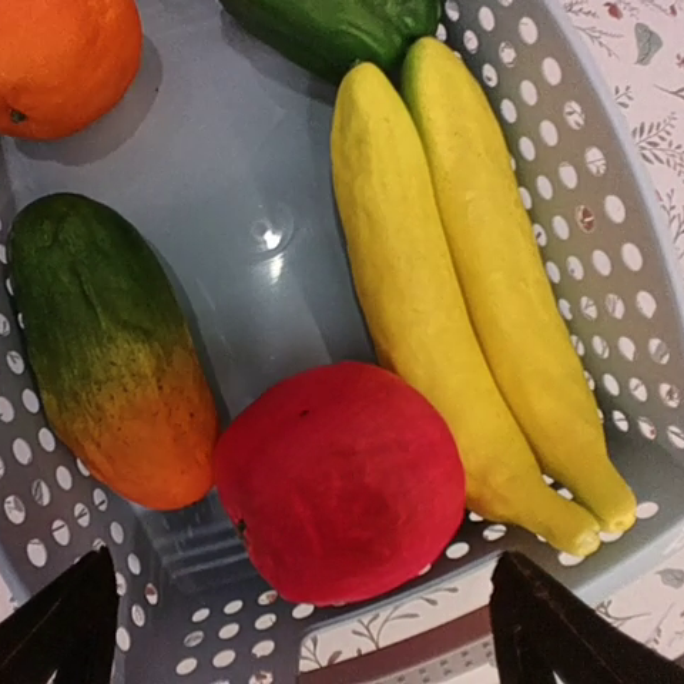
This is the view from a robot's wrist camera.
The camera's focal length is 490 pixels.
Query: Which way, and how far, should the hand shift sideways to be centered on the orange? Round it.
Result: 9 centimetres to the left.
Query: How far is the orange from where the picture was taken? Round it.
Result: 13 centimetres.
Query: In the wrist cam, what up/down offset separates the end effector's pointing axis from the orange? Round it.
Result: 11 centimetres up.
